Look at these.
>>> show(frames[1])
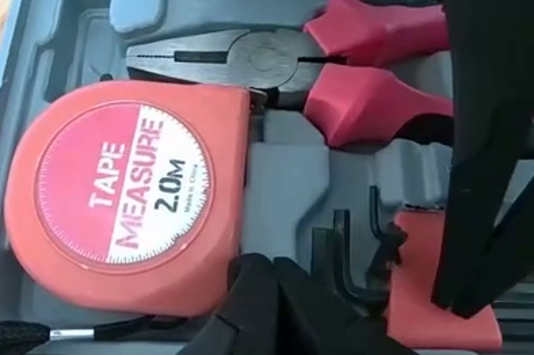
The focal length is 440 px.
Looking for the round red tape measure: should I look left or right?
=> left
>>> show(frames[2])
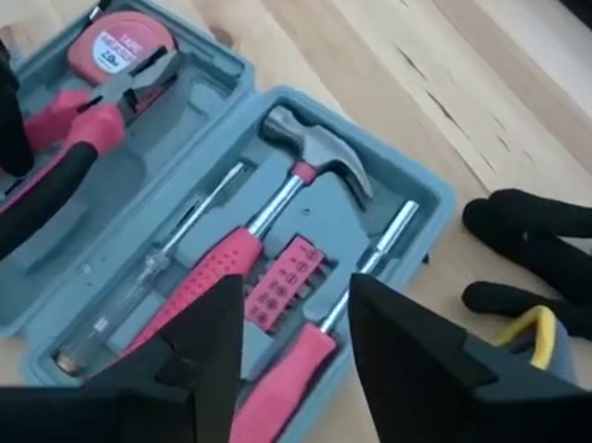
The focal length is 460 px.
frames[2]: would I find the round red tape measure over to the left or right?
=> left
